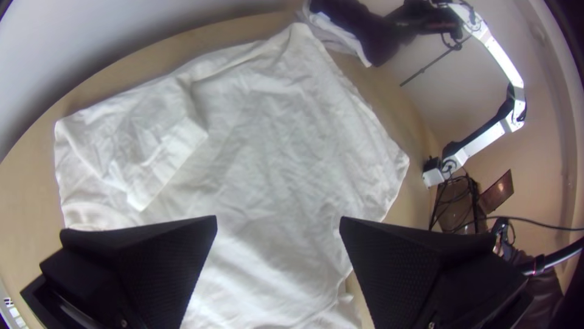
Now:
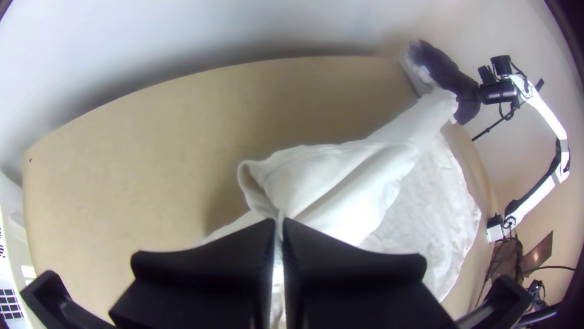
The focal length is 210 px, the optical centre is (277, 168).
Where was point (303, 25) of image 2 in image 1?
out of view
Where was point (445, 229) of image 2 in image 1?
[351, 185]
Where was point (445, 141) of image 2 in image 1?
[352, 86]
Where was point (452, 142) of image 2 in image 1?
[364, 86]
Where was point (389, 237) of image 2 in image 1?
[259, 207]
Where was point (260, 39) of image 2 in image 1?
[141, 27]
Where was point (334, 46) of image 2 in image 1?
[228, 10]
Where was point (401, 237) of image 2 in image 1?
[277, 205]
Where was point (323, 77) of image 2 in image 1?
[185, 52]
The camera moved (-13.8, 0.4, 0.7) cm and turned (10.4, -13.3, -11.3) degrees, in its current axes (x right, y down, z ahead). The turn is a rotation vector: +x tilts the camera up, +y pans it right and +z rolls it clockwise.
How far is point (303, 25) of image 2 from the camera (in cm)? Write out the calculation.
In image 1: out of view, so can't triangulate
Depth: about 51.7 cm
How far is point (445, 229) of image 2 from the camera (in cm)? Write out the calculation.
In image 1: (351, 185)
Lens distortion: too large to triangulate
Depth: about 30.9 cm
